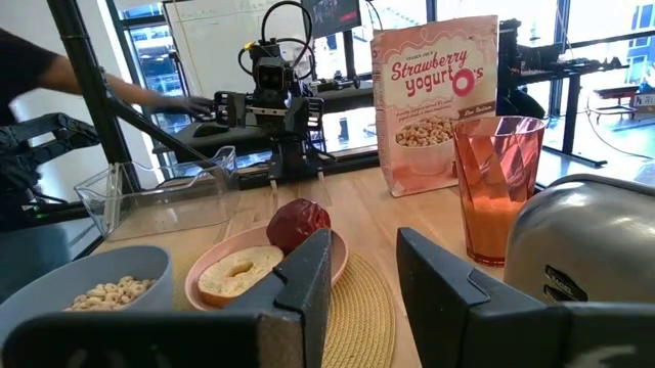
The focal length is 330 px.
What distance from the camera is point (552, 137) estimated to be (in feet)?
11.084

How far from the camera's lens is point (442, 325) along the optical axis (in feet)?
0.231

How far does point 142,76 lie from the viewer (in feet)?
11.335

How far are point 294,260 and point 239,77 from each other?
11.356 ft

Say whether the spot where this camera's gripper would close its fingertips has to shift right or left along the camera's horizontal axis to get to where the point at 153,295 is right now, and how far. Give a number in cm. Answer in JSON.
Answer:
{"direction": "left", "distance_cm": 17.9}

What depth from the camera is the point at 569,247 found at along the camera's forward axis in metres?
0.137

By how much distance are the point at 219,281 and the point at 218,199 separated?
24.1 cm

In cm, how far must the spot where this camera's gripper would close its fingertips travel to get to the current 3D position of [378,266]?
32.3

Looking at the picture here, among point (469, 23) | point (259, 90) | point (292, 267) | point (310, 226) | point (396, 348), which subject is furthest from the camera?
point (259, 90)

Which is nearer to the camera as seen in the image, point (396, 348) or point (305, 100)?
point (396, 348)

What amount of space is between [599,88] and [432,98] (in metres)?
3.989

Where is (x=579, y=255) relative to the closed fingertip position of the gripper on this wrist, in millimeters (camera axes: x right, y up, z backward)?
(88, -10, -22)

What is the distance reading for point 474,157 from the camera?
1.119 feet

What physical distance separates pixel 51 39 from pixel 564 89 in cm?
452.7

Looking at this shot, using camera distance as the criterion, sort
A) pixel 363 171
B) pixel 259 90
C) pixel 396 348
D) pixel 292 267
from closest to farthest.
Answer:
1. pixel 292 267
2. pixel 396 348
3. pixel 259 90
4. pixel 363 171

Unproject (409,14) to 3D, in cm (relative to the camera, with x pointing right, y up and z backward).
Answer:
(76.0, 171.1, -332.2)

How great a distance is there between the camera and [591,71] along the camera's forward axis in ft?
8.662

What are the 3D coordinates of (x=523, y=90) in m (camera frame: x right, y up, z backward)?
(1.740, 0.870, -3.035)

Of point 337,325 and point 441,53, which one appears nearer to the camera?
point 337,325

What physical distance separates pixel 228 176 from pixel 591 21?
166.59 inches

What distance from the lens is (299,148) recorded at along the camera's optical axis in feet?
2.458

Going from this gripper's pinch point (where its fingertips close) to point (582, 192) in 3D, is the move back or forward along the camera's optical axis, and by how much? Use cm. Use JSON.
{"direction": "forward", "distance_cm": 3.1}

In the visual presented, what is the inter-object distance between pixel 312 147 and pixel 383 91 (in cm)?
30.8

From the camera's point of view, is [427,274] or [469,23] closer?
[427,274]

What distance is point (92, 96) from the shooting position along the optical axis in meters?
0.647

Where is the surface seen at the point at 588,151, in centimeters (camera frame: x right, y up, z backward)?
(240.4, 31.3, -310.6)

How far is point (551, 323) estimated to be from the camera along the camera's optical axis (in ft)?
0.132
